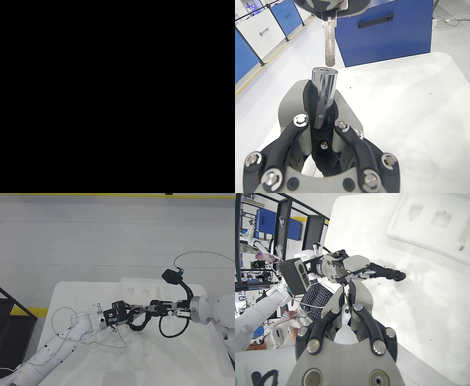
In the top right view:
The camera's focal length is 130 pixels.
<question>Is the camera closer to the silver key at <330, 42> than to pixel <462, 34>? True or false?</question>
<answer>True.</answer>
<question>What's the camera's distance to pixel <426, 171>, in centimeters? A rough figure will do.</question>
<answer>About 30cm from the camera.</answer>
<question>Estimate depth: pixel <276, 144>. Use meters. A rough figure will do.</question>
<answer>Maybe 0.07m.</answer>
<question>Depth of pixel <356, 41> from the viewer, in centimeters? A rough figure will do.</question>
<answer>It's about 65cm away.</answer>
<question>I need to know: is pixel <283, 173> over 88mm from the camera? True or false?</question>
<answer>False.</answer>
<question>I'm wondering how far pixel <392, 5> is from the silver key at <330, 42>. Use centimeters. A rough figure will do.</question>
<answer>Best guess: 57cm.</answer>
